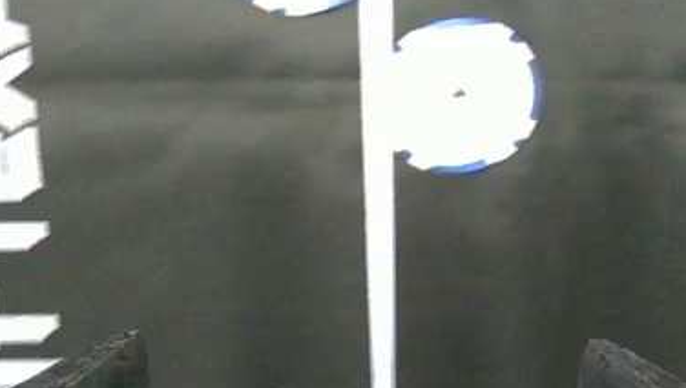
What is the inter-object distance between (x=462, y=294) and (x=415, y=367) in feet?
0.083

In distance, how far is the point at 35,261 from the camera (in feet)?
0.729

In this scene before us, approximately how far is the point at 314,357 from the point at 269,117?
6.9cm

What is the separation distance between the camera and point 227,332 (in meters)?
0.224

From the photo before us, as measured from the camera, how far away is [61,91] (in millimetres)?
215

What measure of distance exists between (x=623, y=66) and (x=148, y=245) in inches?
5.42

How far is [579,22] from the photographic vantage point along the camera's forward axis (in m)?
0.209

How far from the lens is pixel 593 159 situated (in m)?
0.214

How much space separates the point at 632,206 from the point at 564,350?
4.5 cm

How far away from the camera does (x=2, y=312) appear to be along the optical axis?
224mm

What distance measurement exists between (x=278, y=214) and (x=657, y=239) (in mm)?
106

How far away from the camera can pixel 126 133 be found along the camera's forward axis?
0.710 ft

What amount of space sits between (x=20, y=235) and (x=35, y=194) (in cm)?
1.3

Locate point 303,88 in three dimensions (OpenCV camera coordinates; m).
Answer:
(-0.010, -0.028, 0.213)

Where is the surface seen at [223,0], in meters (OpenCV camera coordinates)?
(-0.031, -0.050, 0.211)

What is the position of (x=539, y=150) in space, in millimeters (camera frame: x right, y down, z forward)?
(53, -12, 214)

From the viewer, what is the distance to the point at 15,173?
0.219 meters

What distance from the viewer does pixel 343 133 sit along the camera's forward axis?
8.46 inches
